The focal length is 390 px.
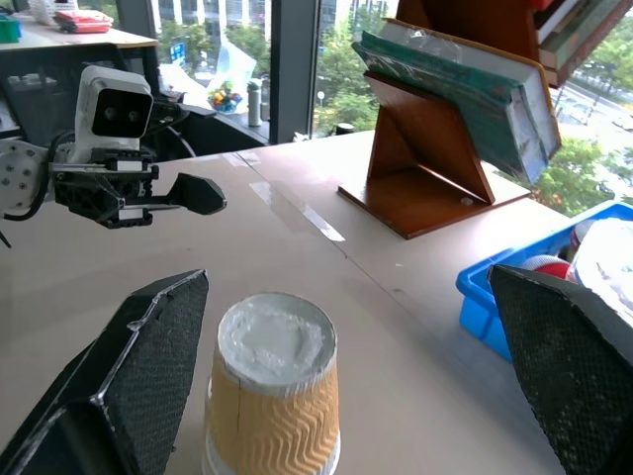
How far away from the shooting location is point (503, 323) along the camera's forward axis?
0.095m

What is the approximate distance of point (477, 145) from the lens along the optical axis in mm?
494

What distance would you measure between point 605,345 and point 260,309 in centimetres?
15.9

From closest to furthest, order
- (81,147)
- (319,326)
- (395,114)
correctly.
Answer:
1. (319,326)
2. (81,147)
3. (395,114)

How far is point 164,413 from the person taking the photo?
0.073 meters

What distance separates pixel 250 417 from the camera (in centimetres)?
17.5

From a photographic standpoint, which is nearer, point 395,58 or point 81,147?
point 81,147

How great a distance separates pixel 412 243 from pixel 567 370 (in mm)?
481

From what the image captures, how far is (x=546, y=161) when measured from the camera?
461 millimetres

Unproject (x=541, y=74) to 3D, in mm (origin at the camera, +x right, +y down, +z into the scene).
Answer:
(224, -159, 374)

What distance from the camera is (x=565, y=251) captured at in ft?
1.518

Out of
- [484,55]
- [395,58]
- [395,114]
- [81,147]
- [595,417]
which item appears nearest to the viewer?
[595,417]

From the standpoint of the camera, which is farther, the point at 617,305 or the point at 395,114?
the point at 395,114

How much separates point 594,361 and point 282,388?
12.8 centimetres

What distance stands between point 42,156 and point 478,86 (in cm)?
41.3

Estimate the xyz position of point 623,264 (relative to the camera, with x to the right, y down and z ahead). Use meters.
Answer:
(0.305, 0.026, 0.375)

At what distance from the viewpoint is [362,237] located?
0.547m

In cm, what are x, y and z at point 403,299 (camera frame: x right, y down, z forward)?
(10.5, 7.0, 44.9)

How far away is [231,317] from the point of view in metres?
0.195

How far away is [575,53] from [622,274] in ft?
0.823

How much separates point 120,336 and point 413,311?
400mm

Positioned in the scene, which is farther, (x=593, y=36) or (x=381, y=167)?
(x=381, y=167)

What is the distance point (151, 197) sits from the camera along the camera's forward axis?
0.330 m
